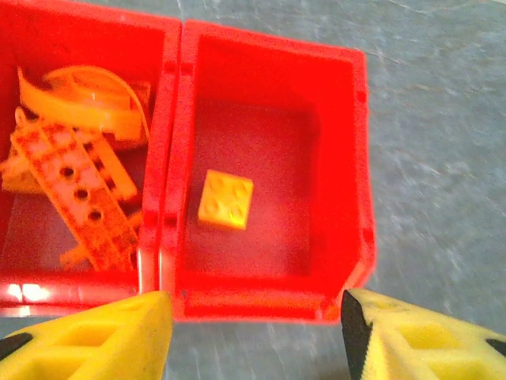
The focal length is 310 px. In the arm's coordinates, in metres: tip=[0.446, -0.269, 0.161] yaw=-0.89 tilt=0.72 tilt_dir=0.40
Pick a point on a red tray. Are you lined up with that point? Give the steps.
Red tray: pixel (269, 305)
Spot straight below the gripper: (216, 286)
Error right in the picture ≈ 0.036 m
Error up in the picture ≈ -0.013 m
Picture right, in the arm's axes = (cos(yaw), sin(yaw)) = (cos(-0.89), sin(-0.89)) = (0.629, -0.777)
Picture up, in the arm's axes = (-sin(yaw), cos(yaw)) = (0.777, 0.629)
Move = error right · picture right + error up · picture up = 0.036 · (0.629, -0.777) + (-0.013) · (0.777, 0.629) = (0.013, -0.036) m
New position = tip + move = (0.446, -0.269) + (0.013, -0.036) = (0.459, -0.305) m
Length of the move = √(0.013² + (-0.036)²) = 0.038 m
Lined up (within 0.02 m)? 0.038 ≥ 0.02, so no
